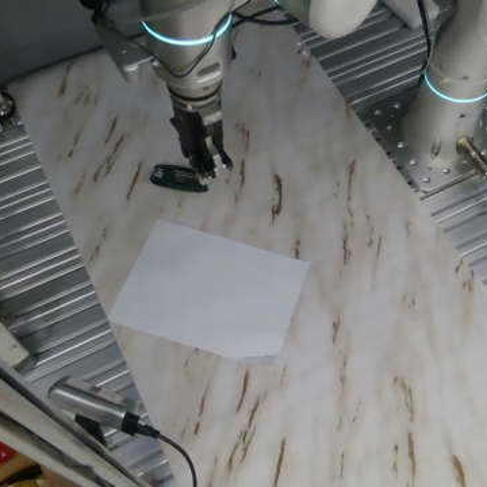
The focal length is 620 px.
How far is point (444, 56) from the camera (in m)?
1.02
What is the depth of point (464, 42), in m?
0.98
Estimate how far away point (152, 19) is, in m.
0.66
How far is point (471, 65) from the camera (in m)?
1.01
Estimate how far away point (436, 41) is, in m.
1.04
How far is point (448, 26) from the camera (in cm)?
99.3
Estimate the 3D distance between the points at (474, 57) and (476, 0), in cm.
11.2
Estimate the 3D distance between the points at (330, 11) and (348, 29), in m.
0.04
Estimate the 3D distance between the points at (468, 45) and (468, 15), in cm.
5.3
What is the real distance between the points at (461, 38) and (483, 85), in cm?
11.5
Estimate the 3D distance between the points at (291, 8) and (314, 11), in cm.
3.8
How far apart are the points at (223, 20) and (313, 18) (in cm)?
10.8
